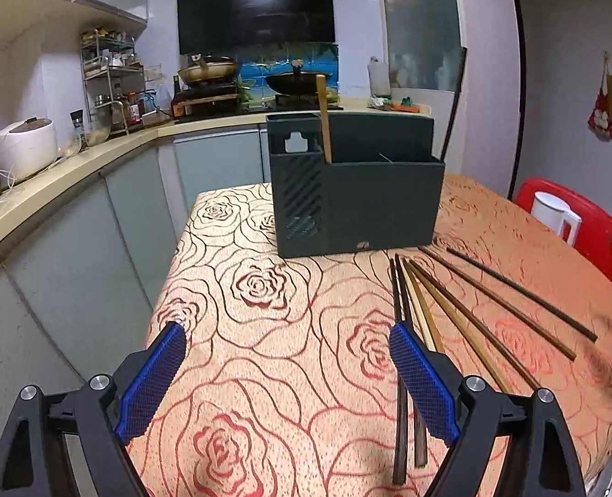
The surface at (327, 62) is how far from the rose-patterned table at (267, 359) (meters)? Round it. It's about 1.66 m.
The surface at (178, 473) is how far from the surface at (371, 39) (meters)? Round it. It's about 1.89 m.
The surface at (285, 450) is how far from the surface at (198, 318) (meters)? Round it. It's about 0.15 m.
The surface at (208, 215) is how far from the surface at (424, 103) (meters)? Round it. It's about 1.15 m.
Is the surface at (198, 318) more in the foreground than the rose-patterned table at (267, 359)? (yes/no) No.
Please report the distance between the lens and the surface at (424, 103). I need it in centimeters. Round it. The surface at (424, 103) sits about 111 cm away.
